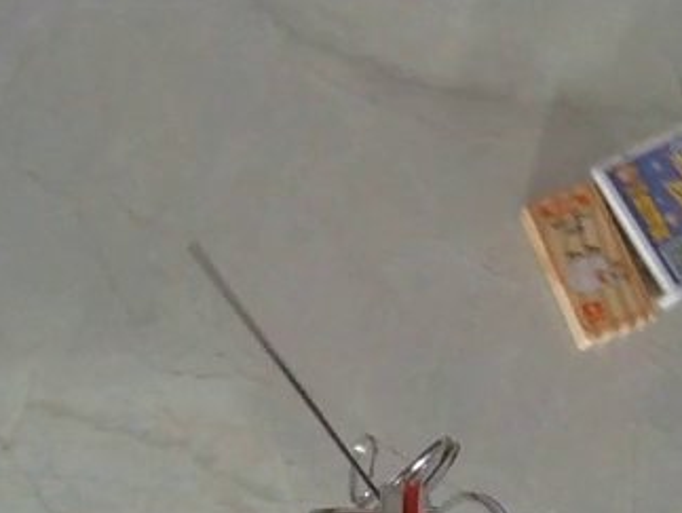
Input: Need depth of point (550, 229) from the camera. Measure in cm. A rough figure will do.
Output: Roughly 31 cm.
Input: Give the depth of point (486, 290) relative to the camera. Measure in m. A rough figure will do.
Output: Depth: 0.32 m.
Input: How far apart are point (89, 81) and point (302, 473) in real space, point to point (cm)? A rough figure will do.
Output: 19 cm or so.
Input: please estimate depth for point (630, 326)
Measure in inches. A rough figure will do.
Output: The camera is 12 in from point (630, 326).
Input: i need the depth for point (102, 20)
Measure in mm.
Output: Close to 382 mm.
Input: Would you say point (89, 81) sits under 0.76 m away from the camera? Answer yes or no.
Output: Yes.
